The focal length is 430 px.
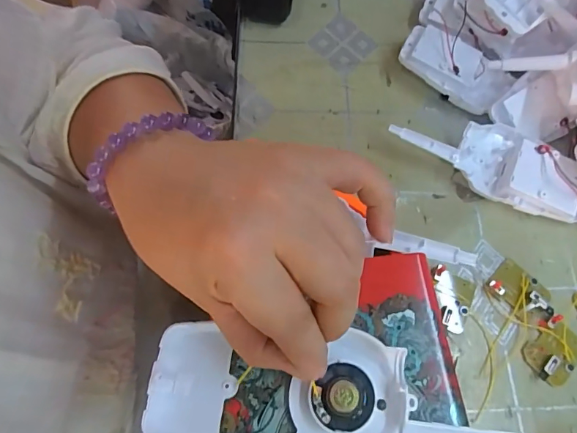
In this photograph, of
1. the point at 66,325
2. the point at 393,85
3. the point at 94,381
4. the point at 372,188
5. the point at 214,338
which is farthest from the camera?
the point at 393,85

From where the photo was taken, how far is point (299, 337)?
6.40 inches

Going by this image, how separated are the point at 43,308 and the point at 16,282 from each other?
0.023 metres

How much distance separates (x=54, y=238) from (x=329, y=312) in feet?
0.619

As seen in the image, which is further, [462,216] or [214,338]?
[462,216]

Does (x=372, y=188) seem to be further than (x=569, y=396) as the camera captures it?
No

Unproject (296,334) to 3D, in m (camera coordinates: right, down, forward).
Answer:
(0.003, 0.044, 0.162)

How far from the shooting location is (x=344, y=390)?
0.615 ft

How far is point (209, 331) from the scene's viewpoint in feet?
0.688

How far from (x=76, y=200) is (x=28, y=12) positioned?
0.121m

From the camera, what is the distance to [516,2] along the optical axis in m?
0.364

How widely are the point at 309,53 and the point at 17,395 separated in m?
0.349

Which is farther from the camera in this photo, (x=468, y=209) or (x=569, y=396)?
(x=468, y=209)

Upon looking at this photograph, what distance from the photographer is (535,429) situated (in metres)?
0.277

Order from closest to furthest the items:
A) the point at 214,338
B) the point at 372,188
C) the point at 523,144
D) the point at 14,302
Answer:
the point at 372,188, the point at 214,338, the point at 14,302, the point at 523,144

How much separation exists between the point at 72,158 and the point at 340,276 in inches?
8.55

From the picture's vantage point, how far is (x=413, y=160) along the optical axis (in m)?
0.365

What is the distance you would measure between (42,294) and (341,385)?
0.175 m

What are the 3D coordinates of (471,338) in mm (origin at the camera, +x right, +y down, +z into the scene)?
(132, 88, 301)

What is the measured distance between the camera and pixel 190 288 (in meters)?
0.175

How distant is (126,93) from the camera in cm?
27.1

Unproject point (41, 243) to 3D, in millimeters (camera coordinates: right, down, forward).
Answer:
(-140, 15, 254)

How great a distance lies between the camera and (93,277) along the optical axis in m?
0.297
